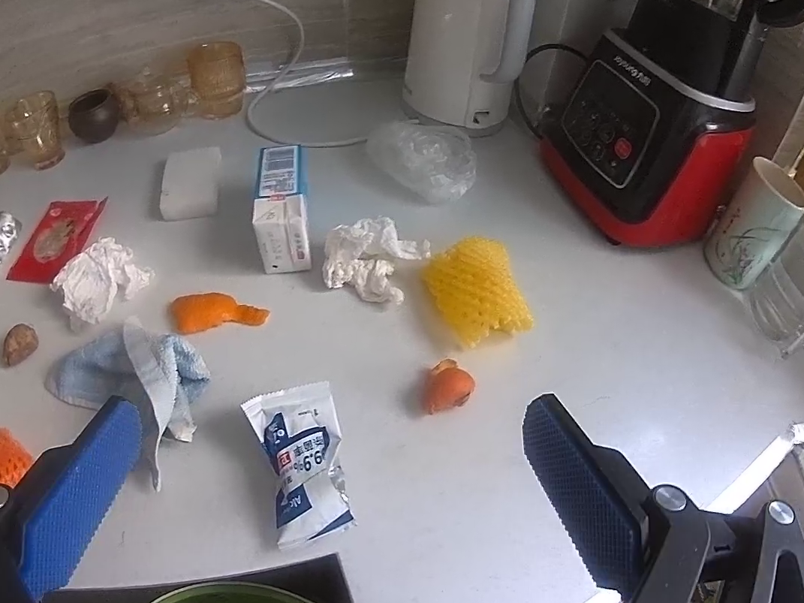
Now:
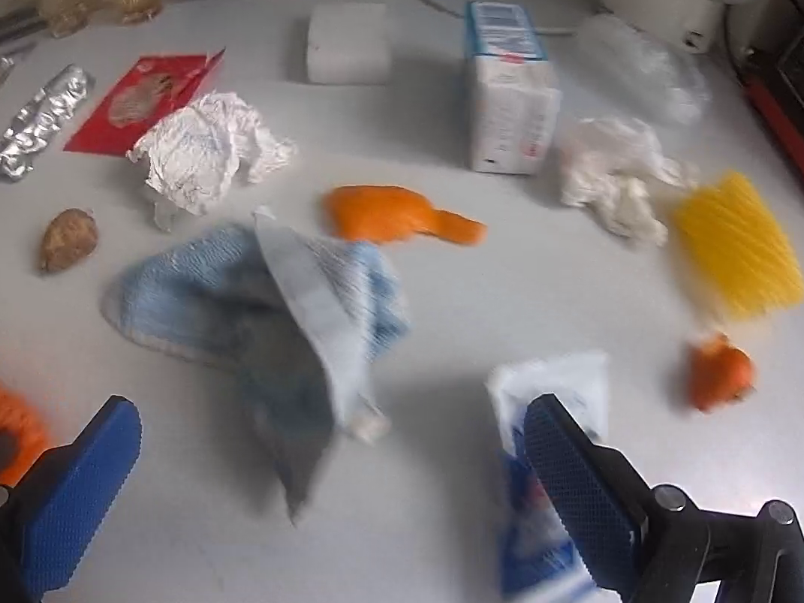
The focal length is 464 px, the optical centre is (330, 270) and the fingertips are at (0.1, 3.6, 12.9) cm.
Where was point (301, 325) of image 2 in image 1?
[142, 382]
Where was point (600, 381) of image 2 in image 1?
[331, 399]
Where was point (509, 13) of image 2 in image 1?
[289, 155]
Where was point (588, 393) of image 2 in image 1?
[322, 407]
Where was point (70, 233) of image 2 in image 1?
[21, 340]
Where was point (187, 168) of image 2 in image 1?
[86, 294]
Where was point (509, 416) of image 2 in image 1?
[261, 422]
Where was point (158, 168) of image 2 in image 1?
[69, 295]
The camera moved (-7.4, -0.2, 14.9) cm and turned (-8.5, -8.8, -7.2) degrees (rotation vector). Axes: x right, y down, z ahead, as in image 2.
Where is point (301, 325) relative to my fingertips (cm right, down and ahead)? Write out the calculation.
Match in image 1: (142, 382)
Lens distortion: too large to triangulate
Depth by eye ≈ 14.8 cm
Right of the camera = (x - centre x) · depth / focal length = (301 - 330) · 14.8 / 464 = -0.9 cm
Down from the camera = (y - centre y) · depth / focal length = (325 - 270) · 14.8 / 464 = 1.8 cm
From the fingertips = (right, down, depth) - fingertips = (-0.9, 1.8, 14.8) - (0.1, 3.6, 12.9) = (-1.0, -1.8, 1.9) cm
Between the fingers? no
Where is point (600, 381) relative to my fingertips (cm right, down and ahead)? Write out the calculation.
Match in image 1: (331, 399)
Lens distortion: too large to triangulate
Depth by eye ≈ 16.4 cm
Right of the camera ≈ 11.1 cm
Down from the camera ≈ 4.6 cm
From the fingertips = (right, down, depth) - fingertips = (11.1, 4.6, 16.4) - (0.1, 3.6, 12.9) = (11.0, 1.0, 3.5) cm
Between the fingers? no
